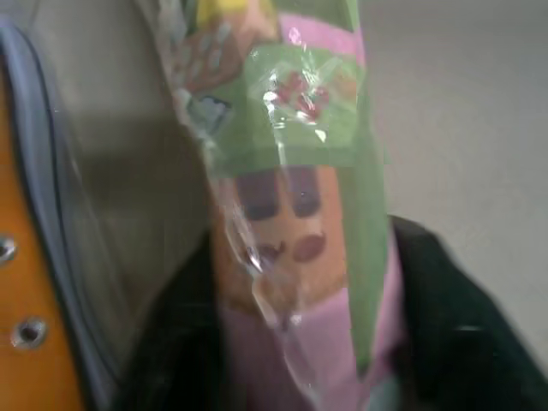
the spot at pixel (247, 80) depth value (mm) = 59
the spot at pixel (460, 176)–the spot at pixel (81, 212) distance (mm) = 119
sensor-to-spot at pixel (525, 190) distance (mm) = 107
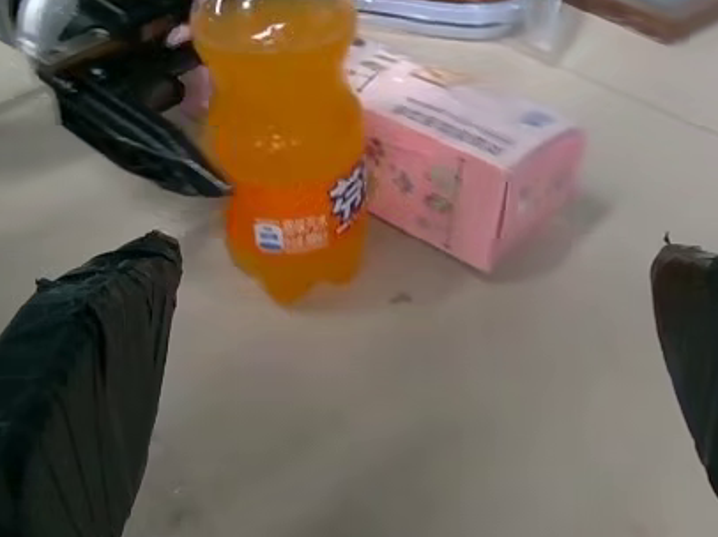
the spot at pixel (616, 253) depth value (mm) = 295
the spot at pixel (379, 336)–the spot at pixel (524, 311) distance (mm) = 58
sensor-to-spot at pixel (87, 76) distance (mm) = 278
